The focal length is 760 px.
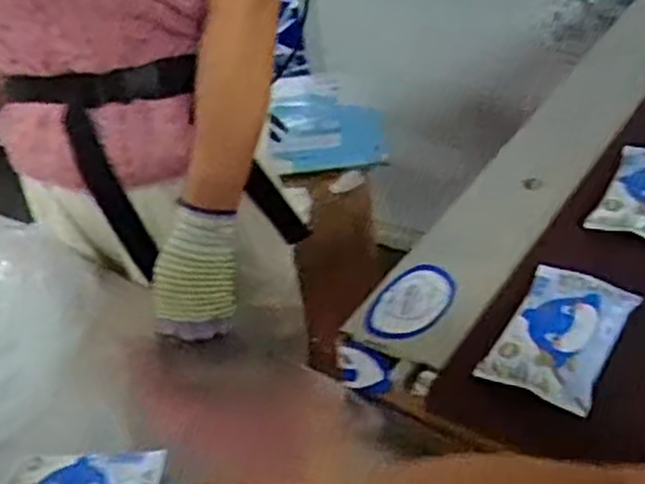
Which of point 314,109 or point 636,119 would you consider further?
point 314,109

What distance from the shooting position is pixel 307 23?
6.950ft

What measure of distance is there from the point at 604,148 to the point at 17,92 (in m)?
0.64

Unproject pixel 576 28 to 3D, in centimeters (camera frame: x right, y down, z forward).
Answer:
(48.8, -40.9, 145.6)

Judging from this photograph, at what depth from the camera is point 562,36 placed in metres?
1.46

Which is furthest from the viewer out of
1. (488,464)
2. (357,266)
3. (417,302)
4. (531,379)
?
(357,266)

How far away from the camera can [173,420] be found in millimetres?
847

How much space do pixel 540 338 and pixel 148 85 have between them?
468 millimetres

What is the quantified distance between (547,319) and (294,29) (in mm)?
1711

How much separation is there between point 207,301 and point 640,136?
0.50 meters

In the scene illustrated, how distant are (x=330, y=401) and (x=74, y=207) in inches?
14.83

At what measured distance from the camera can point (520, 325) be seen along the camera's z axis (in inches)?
24.71

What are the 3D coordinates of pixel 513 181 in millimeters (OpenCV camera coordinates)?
(203, -64, 808)

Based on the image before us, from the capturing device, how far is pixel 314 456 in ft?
3.03

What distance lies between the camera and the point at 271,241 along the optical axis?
87.7cm

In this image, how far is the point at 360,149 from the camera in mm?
1370

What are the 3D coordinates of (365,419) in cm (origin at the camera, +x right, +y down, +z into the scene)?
(4.1, 16.9, 72.2)

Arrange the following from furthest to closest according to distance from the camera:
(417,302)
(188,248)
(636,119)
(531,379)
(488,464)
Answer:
(636,119) > (188,248) > (417,302) > (531,379) > (488,464)

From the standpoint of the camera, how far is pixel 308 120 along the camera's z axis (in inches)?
57.49

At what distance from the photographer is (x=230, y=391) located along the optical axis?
0.87 metres

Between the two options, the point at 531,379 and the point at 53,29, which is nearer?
the point at 531,379

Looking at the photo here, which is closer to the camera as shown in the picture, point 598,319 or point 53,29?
point 598,319

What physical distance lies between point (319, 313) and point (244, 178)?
0.64 metres
